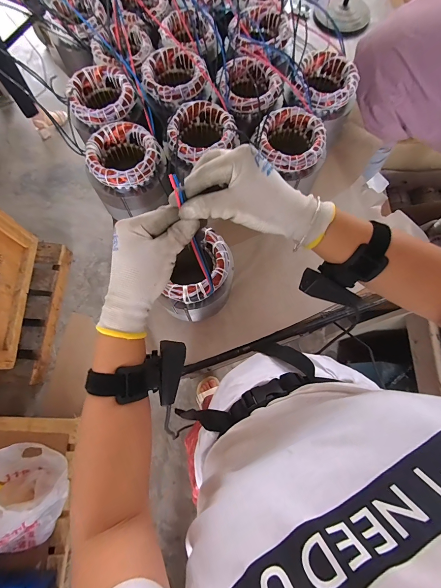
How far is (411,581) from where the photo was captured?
0.140 metres

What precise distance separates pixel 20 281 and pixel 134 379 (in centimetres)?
129.5

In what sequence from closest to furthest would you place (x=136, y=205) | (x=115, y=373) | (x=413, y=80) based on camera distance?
(x=115, y=373) → (x=136, y=205) → (x=413, y=80)

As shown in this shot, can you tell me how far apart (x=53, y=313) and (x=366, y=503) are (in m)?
1.576

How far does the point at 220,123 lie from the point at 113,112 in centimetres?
21.4

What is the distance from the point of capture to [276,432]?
0.288m

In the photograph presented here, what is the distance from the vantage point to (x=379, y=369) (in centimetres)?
104.6

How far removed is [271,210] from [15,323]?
1384 millimetres

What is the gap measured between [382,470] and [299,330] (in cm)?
41.4

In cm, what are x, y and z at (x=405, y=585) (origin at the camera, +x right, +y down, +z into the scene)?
(9.3, 14.6, 14.0)

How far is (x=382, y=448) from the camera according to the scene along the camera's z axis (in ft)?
0.672

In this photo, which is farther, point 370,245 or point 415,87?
point 415,87

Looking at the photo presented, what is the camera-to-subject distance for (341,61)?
23.27 inches

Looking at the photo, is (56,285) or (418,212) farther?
(56,285)

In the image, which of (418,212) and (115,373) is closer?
(115,373)

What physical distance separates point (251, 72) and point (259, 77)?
2.2 centimetres

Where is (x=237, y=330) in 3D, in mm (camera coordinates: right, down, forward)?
(38, 78, 603)

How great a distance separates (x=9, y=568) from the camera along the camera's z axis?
44.73 inches

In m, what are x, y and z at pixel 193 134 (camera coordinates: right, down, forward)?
(-0.059, -0.342, 0.597)

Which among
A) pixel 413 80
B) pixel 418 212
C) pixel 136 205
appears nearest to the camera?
pixel 136 205

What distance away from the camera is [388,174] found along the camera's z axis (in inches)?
54.24

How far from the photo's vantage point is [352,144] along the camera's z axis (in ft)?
2.283

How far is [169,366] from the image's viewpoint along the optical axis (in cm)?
33.0
